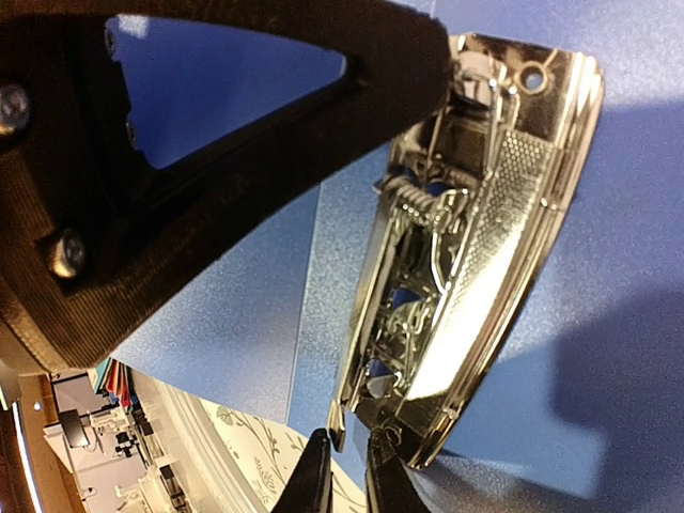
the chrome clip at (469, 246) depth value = 0.064m
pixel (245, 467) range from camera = 0.205m
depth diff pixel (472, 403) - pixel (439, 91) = 0.021m
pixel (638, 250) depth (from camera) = 0.044m
